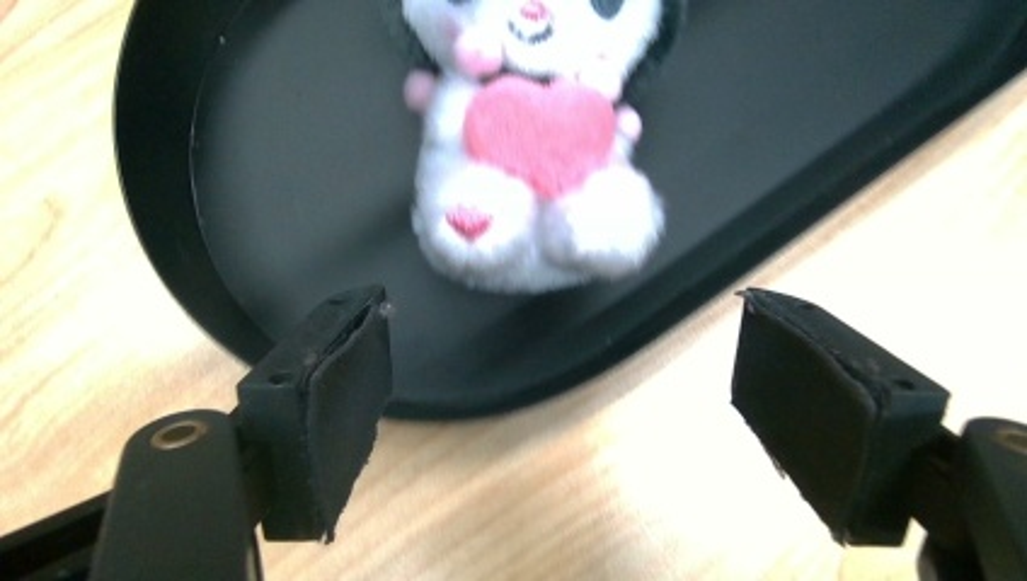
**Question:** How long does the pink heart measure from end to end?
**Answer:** 1.2 inches

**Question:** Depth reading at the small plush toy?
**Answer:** 4.4 inches

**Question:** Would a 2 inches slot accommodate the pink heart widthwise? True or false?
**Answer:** true

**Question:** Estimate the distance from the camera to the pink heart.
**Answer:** 4.3 inches

